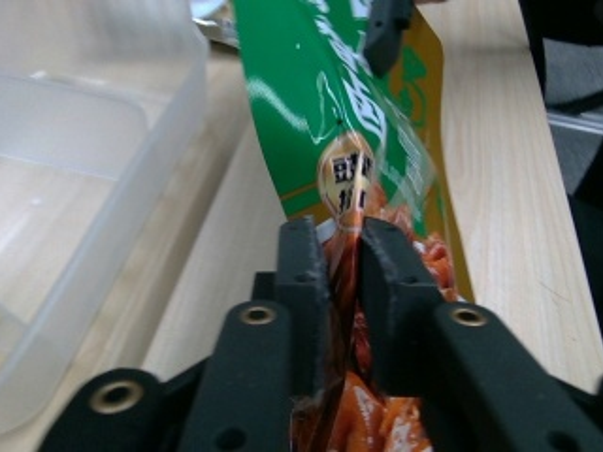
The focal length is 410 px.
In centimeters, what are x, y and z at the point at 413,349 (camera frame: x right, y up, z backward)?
(2.1, -2.4, -7.8)

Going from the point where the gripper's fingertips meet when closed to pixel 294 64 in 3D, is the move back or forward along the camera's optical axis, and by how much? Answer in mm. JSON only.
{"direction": "forward", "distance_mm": 23}

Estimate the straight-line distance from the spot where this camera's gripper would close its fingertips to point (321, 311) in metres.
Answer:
0.035

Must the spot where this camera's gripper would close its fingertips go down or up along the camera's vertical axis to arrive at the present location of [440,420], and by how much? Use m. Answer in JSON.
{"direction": "down", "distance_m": 0.026}

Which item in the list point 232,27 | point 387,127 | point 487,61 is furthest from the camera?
point 487,61

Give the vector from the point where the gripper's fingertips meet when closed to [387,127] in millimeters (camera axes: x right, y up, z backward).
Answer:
(23, 46, -44)

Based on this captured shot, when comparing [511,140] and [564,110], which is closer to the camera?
[511,140]

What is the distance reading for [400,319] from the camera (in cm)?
7.7

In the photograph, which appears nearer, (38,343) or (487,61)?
(38,343)

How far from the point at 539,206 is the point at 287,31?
19.9 cm

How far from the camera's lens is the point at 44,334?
14.2cm

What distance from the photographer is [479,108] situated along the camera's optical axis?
0.301 m

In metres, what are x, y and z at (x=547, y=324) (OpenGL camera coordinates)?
(0.125, -0.050, -0.207)

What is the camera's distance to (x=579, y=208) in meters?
0.352

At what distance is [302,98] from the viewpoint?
136mm

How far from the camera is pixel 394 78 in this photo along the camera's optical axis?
0.175 meters

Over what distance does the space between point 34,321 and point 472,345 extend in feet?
0.456

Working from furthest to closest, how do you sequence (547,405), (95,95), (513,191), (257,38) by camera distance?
1. (513,191)
2. (95,95)
3. (257,38)
4. (547,405)

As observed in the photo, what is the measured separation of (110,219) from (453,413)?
152 mm

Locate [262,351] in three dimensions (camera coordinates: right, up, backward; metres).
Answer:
(-0.006, -0.019, -0.062)

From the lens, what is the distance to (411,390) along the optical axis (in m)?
0.079

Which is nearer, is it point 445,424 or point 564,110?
point 445,424

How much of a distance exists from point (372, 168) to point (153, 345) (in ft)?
0.421

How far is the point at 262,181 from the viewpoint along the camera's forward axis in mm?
247

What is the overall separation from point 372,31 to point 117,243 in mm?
146

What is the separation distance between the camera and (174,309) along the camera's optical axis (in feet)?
0.647

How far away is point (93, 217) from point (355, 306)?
0.587 feet
